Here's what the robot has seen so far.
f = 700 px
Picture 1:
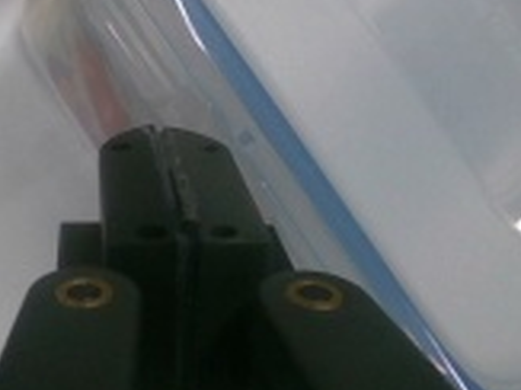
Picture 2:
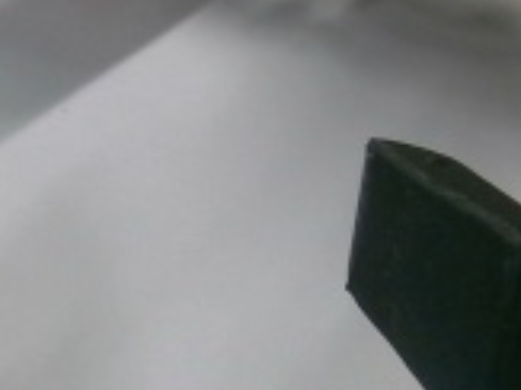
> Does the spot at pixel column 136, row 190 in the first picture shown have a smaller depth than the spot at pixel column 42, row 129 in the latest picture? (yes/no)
yes
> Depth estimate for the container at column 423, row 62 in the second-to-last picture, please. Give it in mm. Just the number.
207
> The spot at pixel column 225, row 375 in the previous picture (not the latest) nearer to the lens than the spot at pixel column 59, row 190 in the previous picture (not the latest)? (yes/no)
yes
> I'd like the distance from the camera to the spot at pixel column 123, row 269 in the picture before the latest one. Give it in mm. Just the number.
84
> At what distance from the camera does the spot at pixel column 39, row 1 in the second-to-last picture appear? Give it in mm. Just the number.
159
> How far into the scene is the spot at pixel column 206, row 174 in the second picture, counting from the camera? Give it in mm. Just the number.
206
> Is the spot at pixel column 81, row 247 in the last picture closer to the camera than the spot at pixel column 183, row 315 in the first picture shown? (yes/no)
no
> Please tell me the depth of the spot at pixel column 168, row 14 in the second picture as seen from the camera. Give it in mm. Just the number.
237
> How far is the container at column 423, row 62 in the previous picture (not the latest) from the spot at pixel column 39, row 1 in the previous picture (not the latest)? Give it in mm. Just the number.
108
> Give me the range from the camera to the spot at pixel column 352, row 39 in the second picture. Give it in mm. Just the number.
272
